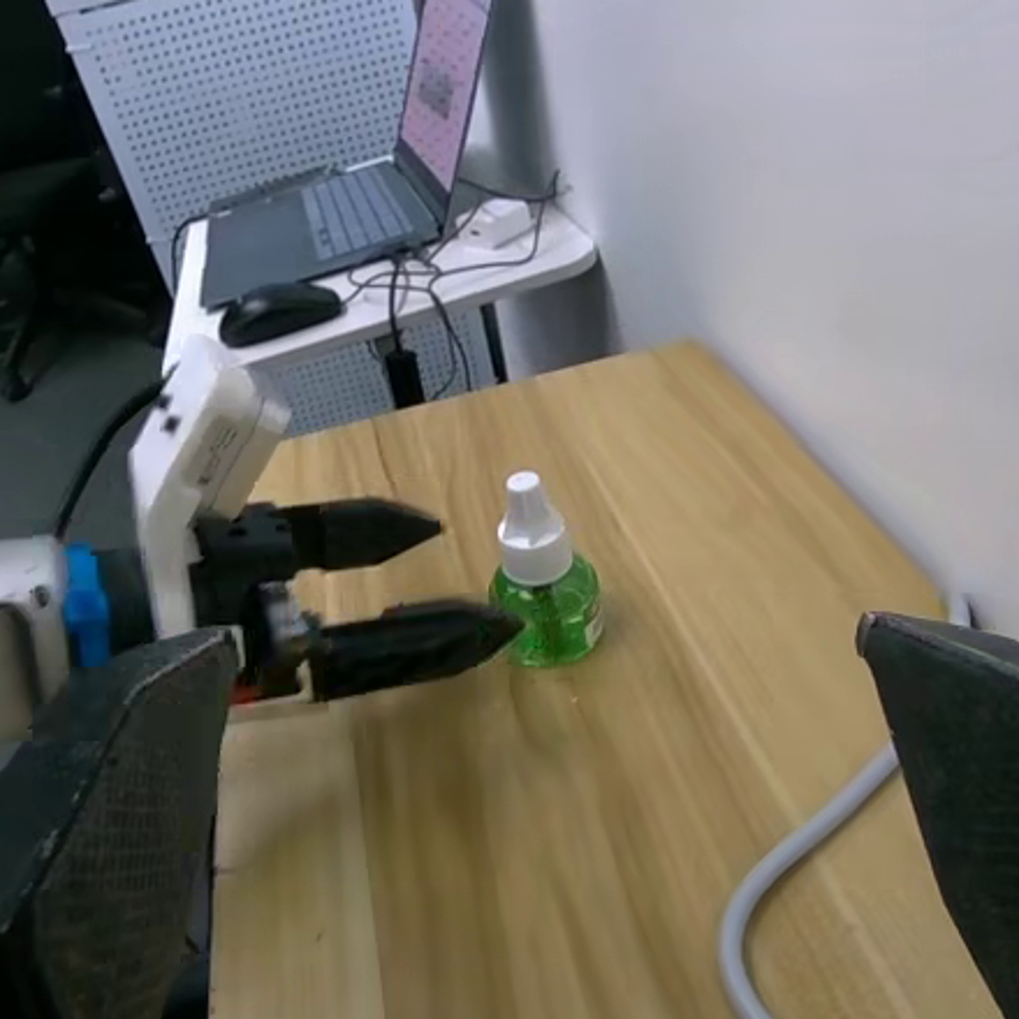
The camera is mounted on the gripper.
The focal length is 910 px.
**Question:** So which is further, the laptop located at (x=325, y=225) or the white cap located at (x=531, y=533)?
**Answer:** In this photo, of the laptop located at (x=325, y=225) and the white cap located at (x=531, y=533), the more distant one is the laptop.

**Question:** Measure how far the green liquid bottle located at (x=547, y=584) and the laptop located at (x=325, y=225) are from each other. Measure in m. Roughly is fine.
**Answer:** The green liquid bottle located at (x=547, y=584) and the laptop located at (x=325, y=225) are 0.72 metres apart.

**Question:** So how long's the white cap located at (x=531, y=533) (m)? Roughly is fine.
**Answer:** Judging from the image, the white cap located at (x=531, y=533) is about 0.05 metres long.

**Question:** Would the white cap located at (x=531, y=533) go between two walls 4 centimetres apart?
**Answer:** Yes.

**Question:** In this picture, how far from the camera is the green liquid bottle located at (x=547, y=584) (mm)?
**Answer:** The distance from the camera to the green liquid bottle located at (x=547, y=584) is 354 millimetres.

